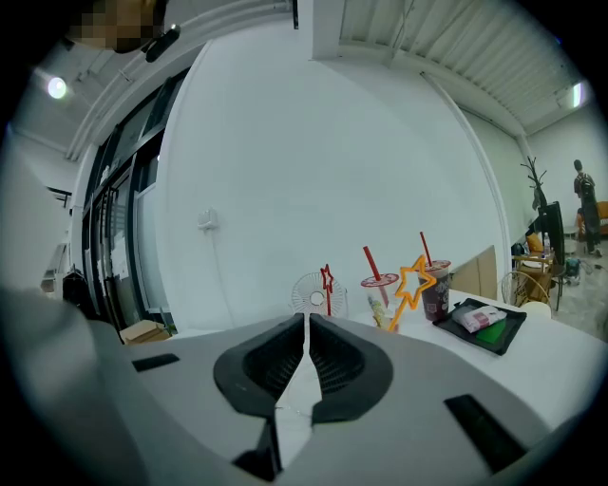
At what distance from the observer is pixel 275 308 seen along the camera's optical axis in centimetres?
55.9

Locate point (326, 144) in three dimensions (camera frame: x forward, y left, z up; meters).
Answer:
(0.593, -0.092, 0.468)

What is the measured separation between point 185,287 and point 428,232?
122.5 cm

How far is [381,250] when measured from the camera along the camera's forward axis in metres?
0.567

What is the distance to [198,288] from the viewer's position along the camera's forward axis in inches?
22.56

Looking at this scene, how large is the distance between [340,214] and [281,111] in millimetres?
654

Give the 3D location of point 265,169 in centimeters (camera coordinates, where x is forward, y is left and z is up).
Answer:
(58.9, 18.6, 33.6)

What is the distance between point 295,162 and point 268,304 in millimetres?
626

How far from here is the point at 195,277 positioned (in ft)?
1.890

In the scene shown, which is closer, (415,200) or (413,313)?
(413,313)

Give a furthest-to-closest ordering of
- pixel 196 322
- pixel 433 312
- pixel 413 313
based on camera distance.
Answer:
pixel 196 322 > pixel 413 313 > pixel 433 312

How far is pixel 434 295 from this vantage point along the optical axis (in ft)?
0.830

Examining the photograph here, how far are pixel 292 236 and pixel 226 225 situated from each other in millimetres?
301

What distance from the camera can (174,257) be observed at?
1.906 ft

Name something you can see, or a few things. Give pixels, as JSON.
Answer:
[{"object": "black tray", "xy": [465, 337]}]

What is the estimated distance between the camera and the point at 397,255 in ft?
1.857

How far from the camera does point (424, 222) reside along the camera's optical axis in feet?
1.881
